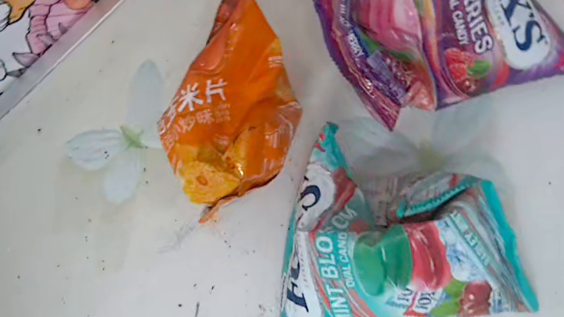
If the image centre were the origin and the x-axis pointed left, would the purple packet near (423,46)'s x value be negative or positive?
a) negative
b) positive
a)

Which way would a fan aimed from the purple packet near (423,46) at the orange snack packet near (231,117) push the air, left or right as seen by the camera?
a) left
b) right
a)

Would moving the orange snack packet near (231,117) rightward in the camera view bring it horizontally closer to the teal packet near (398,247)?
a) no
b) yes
b)

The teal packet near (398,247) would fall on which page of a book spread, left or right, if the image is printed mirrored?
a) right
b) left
b)

